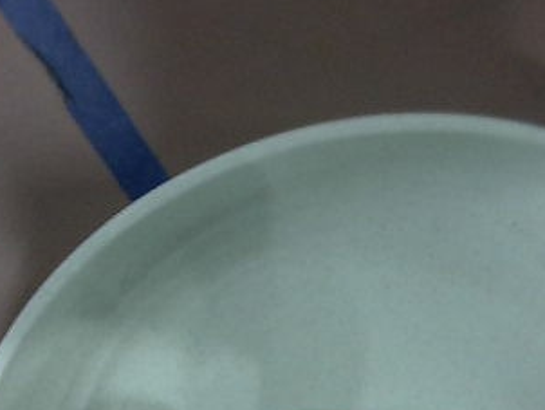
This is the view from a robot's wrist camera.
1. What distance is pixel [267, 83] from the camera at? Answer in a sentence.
From the lens, pixel [267, 83] is about 18.5cm away.
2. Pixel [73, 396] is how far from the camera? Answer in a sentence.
The camera sees pixel [73, 396] at a depth of 19.3cm.
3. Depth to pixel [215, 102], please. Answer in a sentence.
The depth of pixel [215, 102] is 18.6cm.
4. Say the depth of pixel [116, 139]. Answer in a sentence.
Relative to the camera, pixel [116, 139] sits at a depth of 18.6cm.
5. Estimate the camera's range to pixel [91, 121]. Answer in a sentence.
The distance from the camera to pixel [91, 121] is 18.5cm.
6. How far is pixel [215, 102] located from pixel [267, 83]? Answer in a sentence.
Pixel [267, 83] lies at a distance from pixel [215, 102] of about 1.2cm.
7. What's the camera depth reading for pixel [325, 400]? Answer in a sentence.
The depth at pixel [325, 400] is 20.2cm.
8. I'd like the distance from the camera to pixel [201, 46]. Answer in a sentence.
From the viewpoint of this photo, pixel [201, 46] is 18.2cm away.
